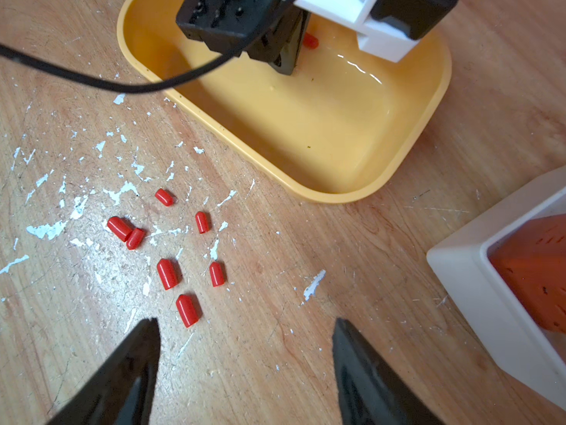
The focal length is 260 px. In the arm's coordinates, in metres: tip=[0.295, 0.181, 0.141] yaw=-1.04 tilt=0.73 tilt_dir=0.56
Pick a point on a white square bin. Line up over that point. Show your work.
White square bin: at (469, 283)
Spot straight below the gripper: (257, 296)
Gap right in the picture ≈ 0.144 m
Gap up in the picture ≈ 0.014 m
Picture right, in the arm's axes = (cos(yaw), sin(yaw)) = (cos(-1.04), sin(-1.04)) = (0.506, -0.862)
Picture up, in the arm's axes = (-sin(yaw), cos(yaw)) = (0.862, 0.506)
Move = gap right × picture right + gap up × picture up = 0.144 × (0.506, -0.862) + 0.014 × (0.862, 0.506) = (0.085, -0.117) m
New position = tip + move = (0.295, 0.181) + (0.085, -0.117) = (0.380, 0.064) m
Distance to move = √(0.085² + (-0.117)²) = 0.145 m
Lined up before the move (within 0.02 m)? 0.145 ≥ 0.02, so no
